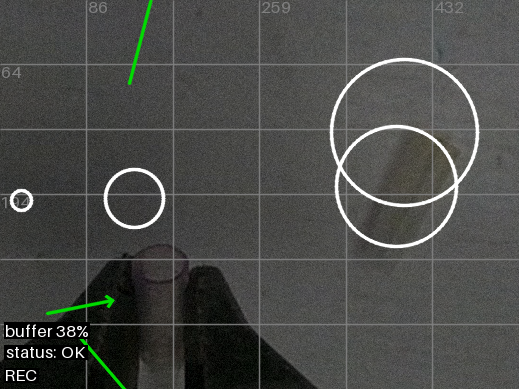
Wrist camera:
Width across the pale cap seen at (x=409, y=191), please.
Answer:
1.3 centimetres
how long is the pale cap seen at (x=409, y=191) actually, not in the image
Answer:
3.6 centimetres
